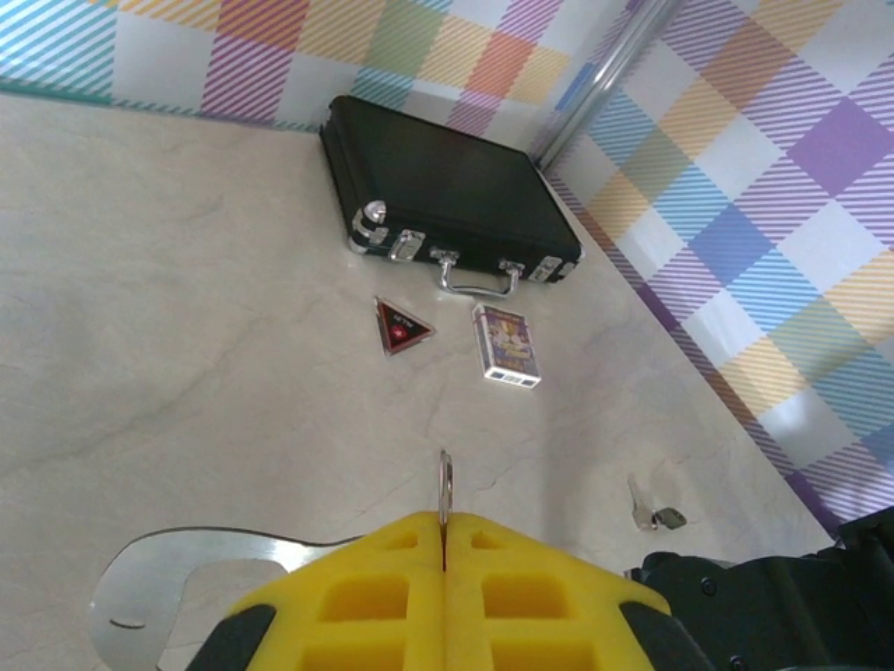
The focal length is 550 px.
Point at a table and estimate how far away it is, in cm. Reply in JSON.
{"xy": [168, 364], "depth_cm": 39.2}
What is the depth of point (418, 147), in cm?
62.7
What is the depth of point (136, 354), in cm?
38.5
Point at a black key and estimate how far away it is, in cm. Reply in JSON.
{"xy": [651, 512], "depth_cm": 54.2}
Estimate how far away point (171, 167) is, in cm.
51.6
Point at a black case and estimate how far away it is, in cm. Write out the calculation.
Location: (447, 182)
Edges: (330, 171), (582, 253)
Apparent span = sqrt((582 - 330)^2 + (253 - 171)^2) = 265 px
Real span: about 31.3 cm
Depth = focal length * real span / apparent span = 550 * 31.3 / 265 = 65.0 cm
